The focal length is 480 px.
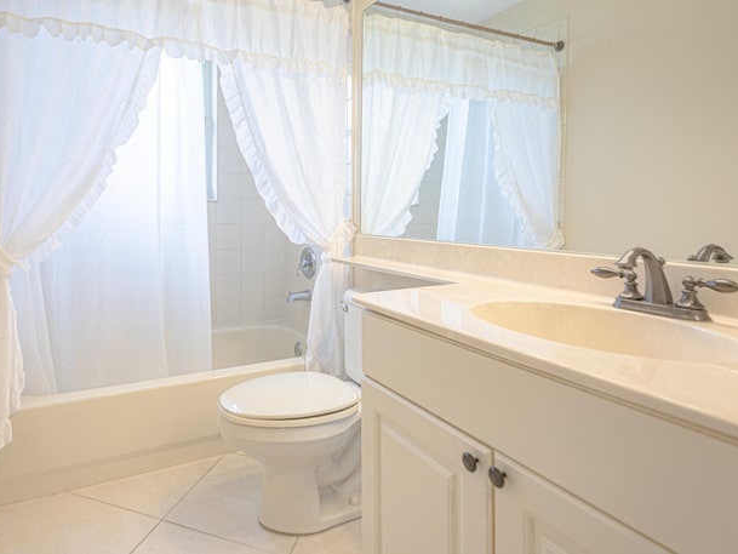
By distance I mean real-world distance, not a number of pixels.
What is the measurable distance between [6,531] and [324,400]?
1110 mm

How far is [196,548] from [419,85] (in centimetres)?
175

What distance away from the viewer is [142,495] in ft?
5.69

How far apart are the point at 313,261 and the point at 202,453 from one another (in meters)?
1.05

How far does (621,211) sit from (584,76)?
0.35 metres

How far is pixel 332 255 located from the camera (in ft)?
6.80

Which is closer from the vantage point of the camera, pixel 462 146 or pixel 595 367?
pixel 595 367

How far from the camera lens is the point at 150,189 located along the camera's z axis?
6.15 ft

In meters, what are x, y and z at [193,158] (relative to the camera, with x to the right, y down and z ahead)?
(-0.71, -0.48, 1.93)

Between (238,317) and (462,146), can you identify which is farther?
(238,317)

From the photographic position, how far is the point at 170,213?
1.93 meters

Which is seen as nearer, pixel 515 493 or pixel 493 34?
pixel 515 493

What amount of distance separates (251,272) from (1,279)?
4.67 ft

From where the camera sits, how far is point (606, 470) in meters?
0.58

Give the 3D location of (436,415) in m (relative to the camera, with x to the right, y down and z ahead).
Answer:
(0.12, 0.25, 0.86)

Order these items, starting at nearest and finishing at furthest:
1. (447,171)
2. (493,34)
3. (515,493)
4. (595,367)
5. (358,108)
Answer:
(595,367) → (515,493) → (493,34) → (447,171) → (358,108)

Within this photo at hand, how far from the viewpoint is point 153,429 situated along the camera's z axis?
184 cm

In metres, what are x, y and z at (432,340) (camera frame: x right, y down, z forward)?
(0.11, 0.11, 0.87)

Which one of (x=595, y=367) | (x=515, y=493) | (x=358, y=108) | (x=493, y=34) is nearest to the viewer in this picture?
(x=595, y=367)

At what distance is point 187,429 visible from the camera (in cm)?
191

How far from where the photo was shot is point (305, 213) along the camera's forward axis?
2.01 m

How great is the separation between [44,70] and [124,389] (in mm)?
1144

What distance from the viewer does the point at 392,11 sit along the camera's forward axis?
1.89m
